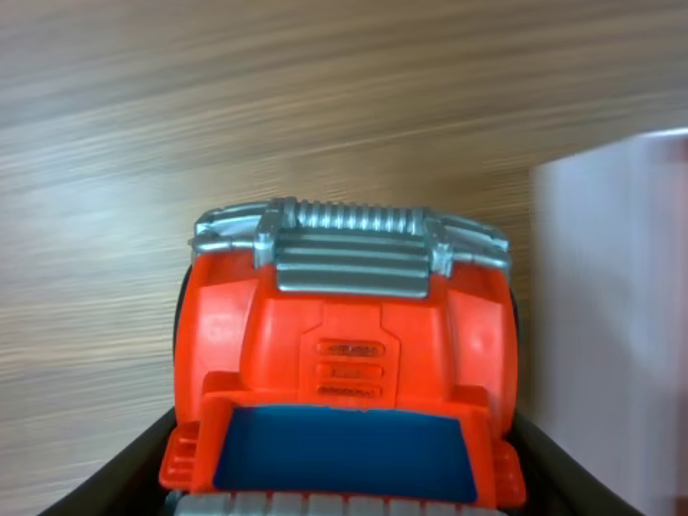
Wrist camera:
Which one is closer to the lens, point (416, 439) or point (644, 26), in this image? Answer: point (416, 439)
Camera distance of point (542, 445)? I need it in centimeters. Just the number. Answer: 7.1
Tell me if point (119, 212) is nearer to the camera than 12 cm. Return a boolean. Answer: false
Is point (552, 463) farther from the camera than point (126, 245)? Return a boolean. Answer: false
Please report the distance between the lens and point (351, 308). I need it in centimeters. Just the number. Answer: 6.7
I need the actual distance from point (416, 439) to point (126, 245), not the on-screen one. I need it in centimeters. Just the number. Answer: 23.0
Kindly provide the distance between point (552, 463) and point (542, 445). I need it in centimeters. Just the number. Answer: 0.5
